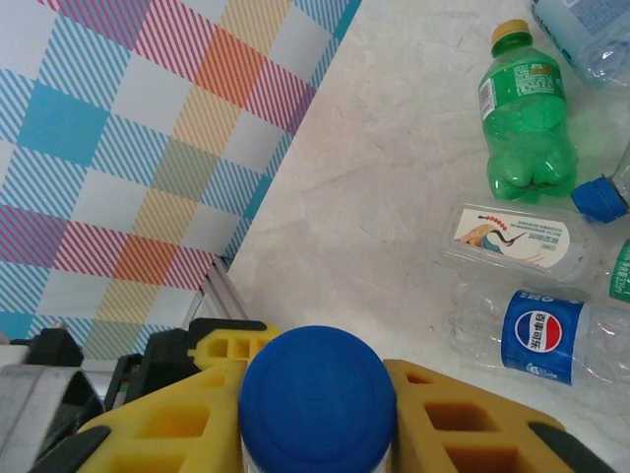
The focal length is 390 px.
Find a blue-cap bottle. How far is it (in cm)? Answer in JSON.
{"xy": [317, 394], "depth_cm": 6.9}
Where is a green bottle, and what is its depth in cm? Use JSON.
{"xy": [527, 128], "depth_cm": 28.7}
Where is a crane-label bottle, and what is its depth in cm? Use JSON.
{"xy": [512, 241], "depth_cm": 26.9}
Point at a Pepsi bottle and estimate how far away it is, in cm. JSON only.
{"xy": [541, 335], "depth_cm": 24.4}
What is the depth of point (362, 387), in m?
0.070
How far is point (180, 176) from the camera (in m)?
0.623
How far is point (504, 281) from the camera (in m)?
0.286
